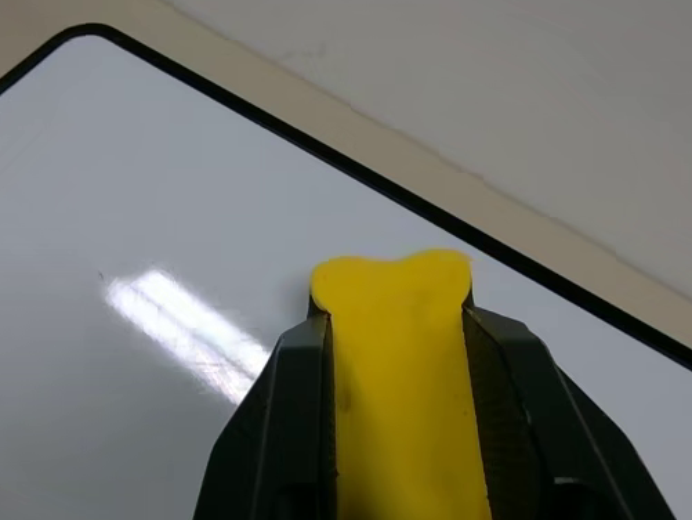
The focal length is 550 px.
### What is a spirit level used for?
A spirit level is used to check whether a surface is perfectly horizontal or vertical.

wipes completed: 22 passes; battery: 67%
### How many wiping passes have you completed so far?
I have completed 22 wiping passes.

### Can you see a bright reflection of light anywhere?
Yes, I can.

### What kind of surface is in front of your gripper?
A glossy white board

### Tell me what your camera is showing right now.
My dark gripper fingers are holding a yellow block in front of a shiny white board with a black edge, next to a pale wall.

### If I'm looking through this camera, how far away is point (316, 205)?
~13.7 centimeters

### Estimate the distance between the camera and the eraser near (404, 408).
~9.2 centimeters

